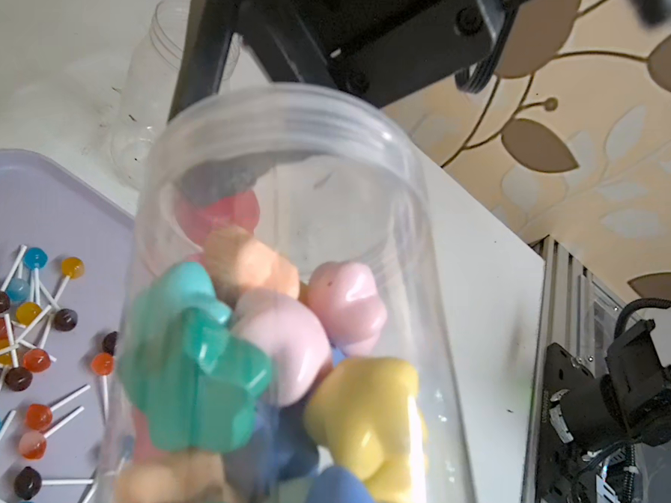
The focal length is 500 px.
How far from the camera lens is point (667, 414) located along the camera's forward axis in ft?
1.505

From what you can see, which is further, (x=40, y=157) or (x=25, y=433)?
(x=40, y=157)

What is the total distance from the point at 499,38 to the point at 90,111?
377 millimetres

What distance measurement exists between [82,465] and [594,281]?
0.745m

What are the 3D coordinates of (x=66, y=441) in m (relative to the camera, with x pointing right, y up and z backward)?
(-0.163, -0.108, -0.283)

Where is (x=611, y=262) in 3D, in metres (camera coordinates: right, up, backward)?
(0.409, -0.020, -0.784)

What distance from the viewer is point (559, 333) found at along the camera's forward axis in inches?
25.82

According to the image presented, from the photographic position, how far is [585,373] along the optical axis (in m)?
0.608

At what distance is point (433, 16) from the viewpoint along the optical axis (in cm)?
17.1

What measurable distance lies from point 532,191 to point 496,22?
25.38 inches

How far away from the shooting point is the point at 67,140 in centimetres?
40.9

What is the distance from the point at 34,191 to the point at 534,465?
0.504 meters

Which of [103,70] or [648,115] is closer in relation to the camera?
[103,70]

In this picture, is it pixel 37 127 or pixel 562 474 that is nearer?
pixel 37 127

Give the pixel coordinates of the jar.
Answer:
[287,166]

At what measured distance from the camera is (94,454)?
0.945 ft

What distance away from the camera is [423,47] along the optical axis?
0.582ft

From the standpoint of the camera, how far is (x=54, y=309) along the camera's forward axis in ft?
1.056
